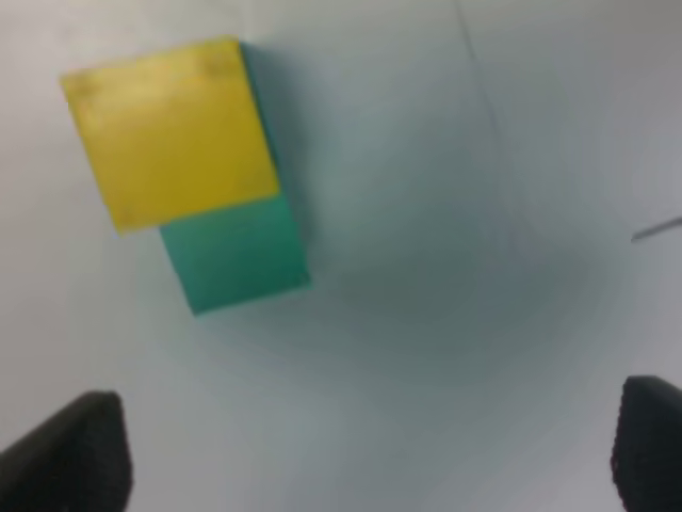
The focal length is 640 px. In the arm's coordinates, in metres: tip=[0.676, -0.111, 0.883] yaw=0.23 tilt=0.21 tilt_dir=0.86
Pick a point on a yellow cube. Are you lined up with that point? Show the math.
Yellow cube: at (172, 128)
Spot straight below the gripper: (303, 280)
Offset right in the image ≈ -0.037 m
Offset up in the image ≈ 0.050 m
Image right, in the arm's axes = (cos(yaw), sin(yaw)) = (cos(0.23), sin(0.23)) = (0.974, 0.228)
Image up, in the arm's axes = (-sin(yaw), cos(yaw)) = (-0.228, 0.974)
Move = offset right · image right + offset up · image up = -0.037 · (0.974, 0.228) + 0.050 · (-0.228, 0.974) = (-0.047, 0.040) m
Target = tip + move = (0.676, -0.111) + (-0.047, 0.040) = (0.629, -0.071) m
Distance to move = √((-0.047)² + 0.040²) = 0.062 m
Lined up (within 0.02 m)? 0.062 ≥ 0.02, so no
